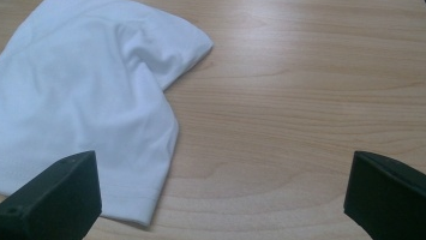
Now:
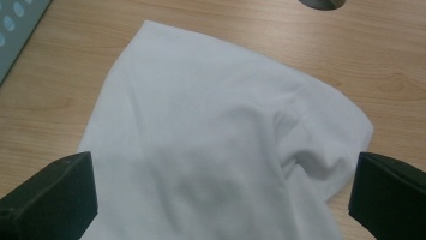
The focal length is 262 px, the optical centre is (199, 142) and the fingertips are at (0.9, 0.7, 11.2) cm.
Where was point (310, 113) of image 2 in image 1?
[156, 30]
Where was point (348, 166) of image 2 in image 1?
[179, 61]
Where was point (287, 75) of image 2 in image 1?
[140, 8]
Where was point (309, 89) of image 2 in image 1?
[156, 16]
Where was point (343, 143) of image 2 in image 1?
[180, 48]
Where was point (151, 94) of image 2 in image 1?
[46, 28]
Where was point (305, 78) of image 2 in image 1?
[154, 10]
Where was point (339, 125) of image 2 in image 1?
[179, 38]
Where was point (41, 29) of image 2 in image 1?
out of view
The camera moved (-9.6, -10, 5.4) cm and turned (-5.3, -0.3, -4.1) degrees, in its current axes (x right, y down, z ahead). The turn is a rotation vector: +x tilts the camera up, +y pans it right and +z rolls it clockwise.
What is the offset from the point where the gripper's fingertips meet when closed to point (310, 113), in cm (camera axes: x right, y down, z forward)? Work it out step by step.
Match in image 1: (156, 30)
Lens distortion: small
With the camera's turn undone = (156, 30) rotated by (5.3, 0.3, 4.1) degrees = (165, -3)
Parallax in x = 165 - 310 = -145 px
Pixels from centre = 165 - 199 = -34 px
Depth = (focal length · move right - pixels from centre · move ahead) / parallax = (262 · (-9.6) - (-34) · 5.4) / (-145) = (-2515.2 - (-183.6)) / (-145) = -2331.6 / (-145) = 16.1 cm
Right of the camera = (x - centre x) · depth / focal length = (310 - 199) · 16.1 / 262 = 6.8 cm
Down from the camera = (y - centre y) · depth / focal length = (113 - 142) · 16.1 / 262 = -1.8 cm
Offset = (right, down, depth) - fingertips = (6.8, -1.8, 16.1) - (0.9, 0.7, 11.2) = (5.9, -2.5, 4.9) cm
Would the fingertips close on that exact spot? no
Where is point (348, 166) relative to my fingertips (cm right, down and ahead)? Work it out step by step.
Match in image 1: (179, 61)
Lens distortion: small
With the camera's turn undone = (179, 61) rotated by (5.3, 0.3, 4.1) degrees = (187, 32)
Parallax in x = 187 - 348 = -161 px
Pixels from centre = 187 - 199 = -12 px
Depth = (focal length · move right - pixels from centre · move ahead) / parallax = (262 · (-9.6) - (-12) · 5.4) / (-161) = (-2515.2 - (-64.8)) / (-161) = -2450.4 / (-161) = 15.2 cm
Right of the camera = (x - centre x) · depth / focal length = (348 - 199) · 15.2 / 262 = 8.6 cm
Down from the camera = (y - centre y) · depth / focal length = (166 - 142) · 15.2 / 262 = 1.4 cm
Offset = (right, down, depth) - fingertips = (8.6, 1.4, 15.2) - (0.9, 0.7, 11.2) = (7.7, 0.7, 4.0) cm
Would the fingertips close on that exact spot? no
